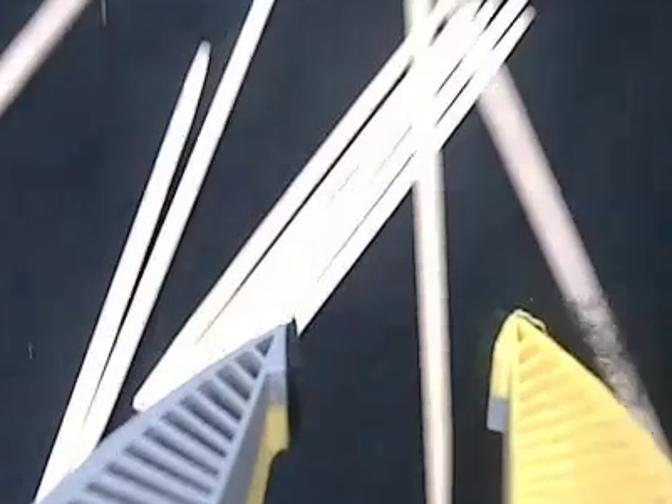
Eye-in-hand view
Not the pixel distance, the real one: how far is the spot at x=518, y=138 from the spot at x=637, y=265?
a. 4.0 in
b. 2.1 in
b. 2.1 in
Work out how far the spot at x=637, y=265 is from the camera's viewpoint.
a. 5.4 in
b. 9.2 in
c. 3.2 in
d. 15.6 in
b. 9.2 in
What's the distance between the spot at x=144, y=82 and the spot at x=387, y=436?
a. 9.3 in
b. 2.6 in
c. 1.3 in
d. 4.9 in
d. 4.9 in
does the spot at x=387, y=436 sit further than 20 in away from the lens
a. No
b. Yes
a. No
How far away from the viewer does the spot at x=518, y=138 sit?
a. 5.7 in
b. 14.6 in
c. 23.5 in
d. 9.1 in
d. 9.1 in
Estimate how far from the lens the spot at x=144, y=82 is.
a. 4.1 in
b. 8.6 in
b. 8.6 in
